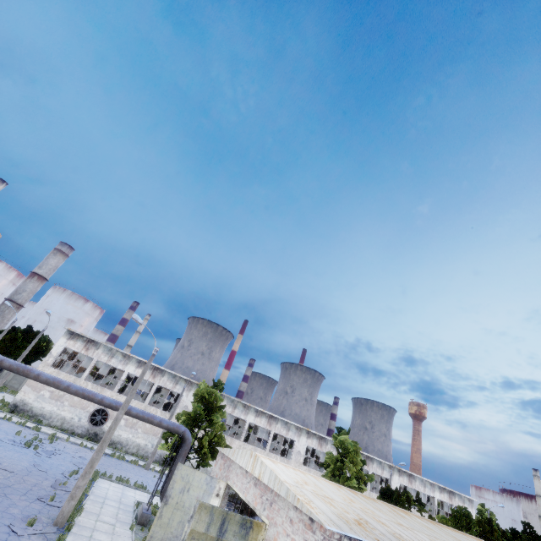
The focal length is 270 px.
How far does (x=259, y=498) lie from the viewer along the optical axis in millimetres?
10977

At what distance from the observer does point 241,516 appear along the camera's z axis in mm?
9594

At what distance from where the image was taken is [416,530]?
36.0 feet

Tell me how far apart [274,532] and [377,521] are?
3.76 meters

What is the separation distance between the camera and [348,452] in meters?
24.7

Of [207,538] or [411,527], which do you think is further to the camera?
[411,527]

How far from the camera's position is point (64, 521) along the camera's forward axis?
12977 millimetres

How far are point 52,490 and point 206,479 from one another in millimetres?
10035

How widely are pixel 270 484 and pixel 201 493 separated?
245 inches

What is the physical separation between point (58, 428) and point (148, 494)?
54.6 feet

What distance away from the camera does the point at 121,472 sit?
2477 cm

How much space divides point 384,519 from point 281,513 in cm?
442

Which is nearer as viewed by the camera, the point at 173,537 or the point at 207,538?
the point at 207,538

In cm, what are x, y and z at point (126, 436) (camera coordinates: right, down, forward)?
(-1745, 2011, 3275)

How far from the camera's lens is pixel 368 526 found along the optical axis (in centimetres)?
873

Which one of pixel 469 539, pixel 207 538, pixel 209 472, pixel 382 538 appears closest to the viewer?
pixel 382 538

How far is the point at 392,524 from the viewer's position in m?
10.3

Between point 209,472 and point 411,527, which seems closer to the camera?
point 411,527

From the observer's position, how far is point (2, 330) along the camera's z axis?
186ft

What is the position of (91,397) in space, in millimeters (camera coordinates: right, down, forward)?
(-11639, 8282, 17609)

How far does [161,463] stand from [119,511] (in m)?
18.7

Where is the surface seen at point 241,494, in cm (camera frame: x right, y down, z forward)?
(-133, 1026, 1237)

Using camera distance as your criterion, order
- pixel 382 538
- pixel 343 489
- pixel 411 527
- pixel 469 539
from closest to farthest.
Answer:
pixel 382 538, pixel 411 527, pixel 343 489, pixel 469 539
